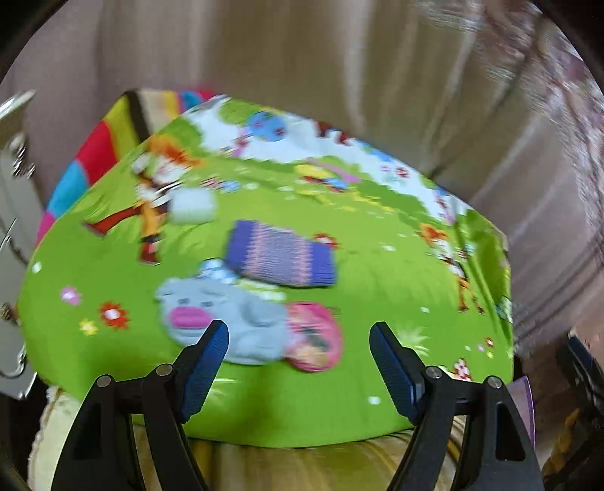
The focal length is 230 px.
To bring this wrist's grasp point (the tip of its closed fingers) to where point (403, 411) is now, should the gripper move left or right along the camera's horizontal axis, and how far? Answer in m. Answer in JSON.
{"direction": "right", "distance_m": 0.039}

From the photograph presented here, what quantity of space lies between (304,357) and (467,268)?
0.496 m

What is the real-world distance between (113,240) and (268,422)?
0.832 ft

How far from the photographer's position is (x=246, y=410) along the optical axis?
16.9 cm

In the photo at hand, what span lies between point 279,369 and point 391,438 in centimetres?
14.4

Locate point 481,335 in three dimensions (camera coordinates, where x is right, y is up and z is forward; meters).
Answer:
(0.360, -0.145, 0.334)

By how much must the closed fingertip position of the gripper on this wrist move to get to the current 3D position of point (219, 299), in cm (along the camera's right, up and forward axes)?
(-7.0, 0.0, 6.9)

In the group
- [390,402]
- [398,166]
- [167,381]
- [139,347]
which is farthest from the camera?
[398,166]

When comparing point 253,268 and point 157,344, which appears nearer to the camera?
point 157,344

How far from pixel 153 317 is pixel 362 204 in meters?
0.414

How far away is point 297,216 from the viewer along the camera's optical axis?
0.354m

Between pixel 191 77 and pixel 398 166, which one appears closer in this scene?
pixel 191 77

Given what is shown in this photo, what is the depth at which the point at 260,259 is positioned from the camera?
242 millimetres

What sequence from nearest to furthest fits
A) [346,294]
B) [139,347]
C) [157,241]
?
1. [139,347]
2. [157,241]
3. [346,294]

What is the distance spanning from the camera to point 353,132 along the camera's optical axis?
533 millimetres

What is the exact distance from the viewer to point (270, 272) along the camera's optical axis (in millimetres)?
245

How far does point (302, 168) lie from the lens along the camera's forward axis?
47.0 cm

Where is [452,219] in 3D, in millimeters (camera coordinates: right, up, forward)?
(453, 121, 567)

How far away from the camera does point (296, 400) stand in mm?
188

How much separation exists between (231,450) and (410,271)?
36.2 cm

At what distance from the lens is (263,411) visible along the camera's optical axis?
0.172 meters

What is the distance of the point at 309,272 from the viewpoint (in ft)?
0.854

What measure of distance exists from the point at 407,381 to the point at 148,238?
28.4cm

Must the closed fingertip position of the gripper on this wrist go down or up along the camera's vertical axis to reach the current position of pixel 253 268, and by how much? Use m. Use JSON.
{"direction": "up", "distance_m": 0.027}

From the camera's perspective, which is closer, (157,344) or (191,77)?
(157,344)

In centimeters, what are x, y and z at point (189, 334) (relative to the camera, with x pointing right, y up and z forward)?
(-8.8, -6.0, 17.0)

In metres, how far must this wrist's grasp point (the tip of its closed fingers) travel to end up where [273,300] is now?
0.119
